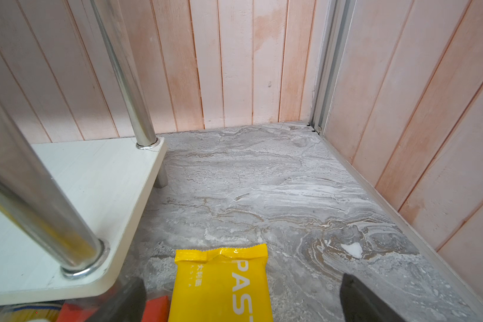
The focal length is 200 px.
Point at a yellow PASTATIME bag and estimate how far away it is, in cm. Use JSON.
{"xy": [221, 321], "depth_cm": 15.1}
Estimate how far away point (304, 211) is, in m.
0.26
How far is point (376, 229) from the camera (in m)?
0.24
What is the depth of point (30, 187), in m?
0.10
